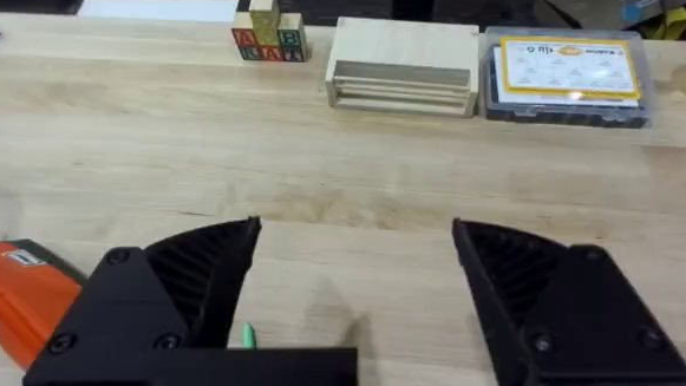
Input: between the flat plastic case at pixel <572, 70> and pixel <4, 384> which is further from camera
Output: the flat plastic case at pixel <572, 70>
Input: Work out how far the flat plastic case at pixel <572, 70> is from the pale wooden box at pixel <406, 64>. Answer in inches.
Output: 8.1 inches
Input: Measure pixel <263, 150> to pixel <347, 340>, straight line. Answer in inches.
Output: 10.0 inches
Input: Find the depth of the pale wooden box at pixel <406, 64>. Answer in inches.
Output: 20.9 inches
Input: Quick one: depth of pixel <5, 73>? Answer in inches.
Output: 25.3 inches
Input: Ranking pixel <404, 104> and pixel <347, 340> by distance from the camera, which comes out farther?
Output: pixel <404, 104>
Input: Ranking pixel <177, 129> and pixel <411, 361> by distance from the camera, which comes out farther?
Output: pixel <177, 129>
